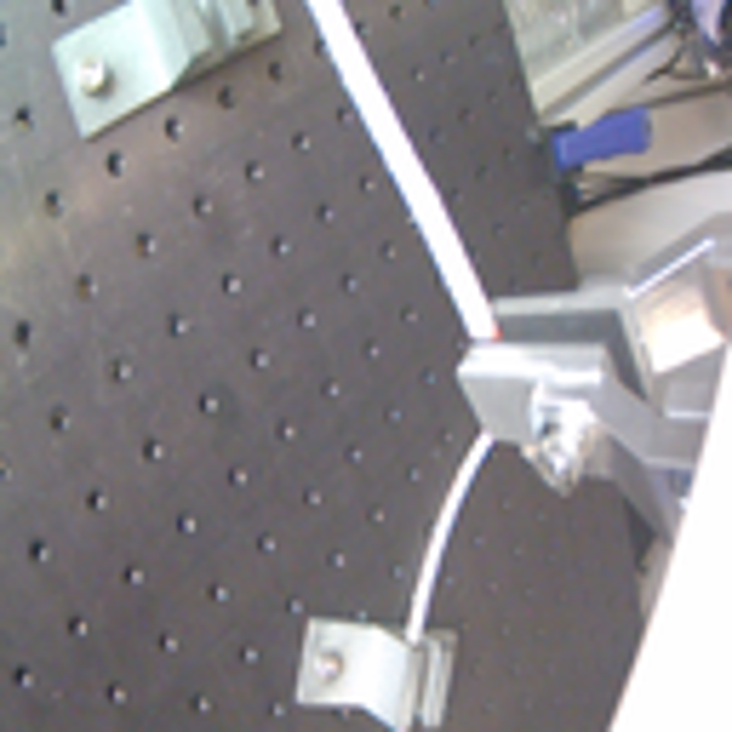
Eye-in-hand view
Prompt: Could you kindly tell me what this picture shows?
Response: A metal gripper is holding a white cable above a dark perforated board fitted with grey metal brackets.

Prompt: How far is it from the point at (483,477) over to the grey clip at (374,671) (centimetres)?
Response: approximately 9.9 centimeters

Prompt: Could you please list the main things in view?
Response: There is a white cable, some grey metal brackets, a metal gripper, a dark board with holes, and a blue object in the background.

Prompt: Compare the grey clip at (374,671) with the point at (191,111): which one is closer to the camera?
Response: the point at (191,111)

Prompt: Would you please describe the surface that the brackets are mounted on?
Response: It is a dark, flat board with a regular grid of small holes.

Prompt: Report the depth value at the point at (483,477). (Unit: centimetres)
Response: approximately 31.4 centimeters

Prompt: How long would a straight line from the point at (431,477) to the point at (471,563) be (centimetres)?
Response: approximately 4.9 centimeters

